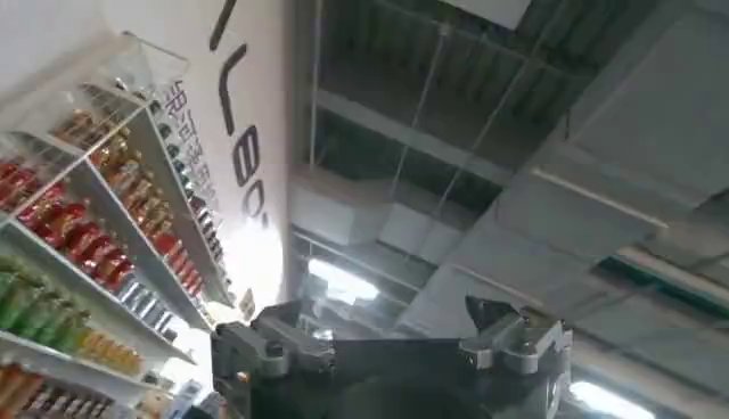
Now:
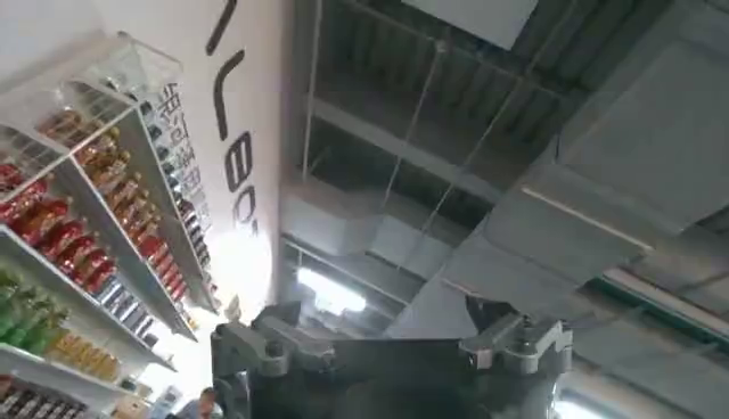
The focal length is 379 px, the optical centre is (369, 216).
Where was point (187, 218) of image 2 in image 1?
[199, 214]
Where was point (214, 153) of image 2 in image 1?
[222, 148]
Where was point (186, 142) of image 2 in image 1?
[194, 139]
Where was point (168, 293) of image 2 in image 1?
[184, 289]
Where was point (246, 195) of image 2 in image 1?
[255, 189]
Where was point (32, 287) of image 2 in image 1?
[56, 288]
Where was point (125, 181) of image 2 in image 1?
[138, 181]
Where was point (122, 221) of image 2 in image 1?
[137, 220]
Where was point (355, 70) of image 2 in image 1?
[358, 58]
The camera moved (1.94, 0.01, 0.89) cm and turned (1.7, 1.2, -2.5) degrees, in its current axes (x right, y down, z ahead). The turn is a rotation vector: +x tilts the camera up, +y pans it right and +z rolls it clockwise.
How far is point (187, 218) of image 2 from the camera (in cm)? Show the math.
Same point in image 1: (199, 214)
Lens distortion: small
Without the rotation = (199, 214) rotated by (-1.7, -1.2, 2.5) degrees = (189, 218)
Parallax in x = 189 - 187 = 2 px, too small to triangulate
Estimated depth: about 264.4 cm
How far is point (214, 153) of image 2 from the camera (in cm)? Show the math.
Same point in image 1: (222, 148)
Lens distortion: small
Without the rotation = (222, 148) rotated by (-1.7, -1.2, 2.5) degrees = (216, 153)
Parallax in x = 216 - 214 = 2 px, too small to triangulate
Estimated depth: about 322.0 cm
